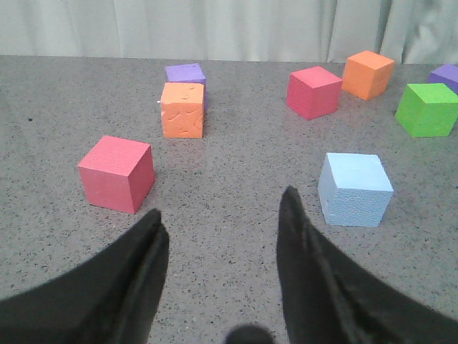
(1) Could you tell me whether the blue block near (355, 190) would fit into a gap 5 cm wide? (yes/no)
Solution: no
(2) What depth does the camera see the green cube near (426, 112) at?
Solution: I'd estimate 52.2 cm.
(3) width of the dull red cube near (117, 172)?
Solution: Just about 9.6 cm.
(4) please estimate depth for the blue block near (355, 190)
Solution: It's roughly 37.2 cm from the lens.
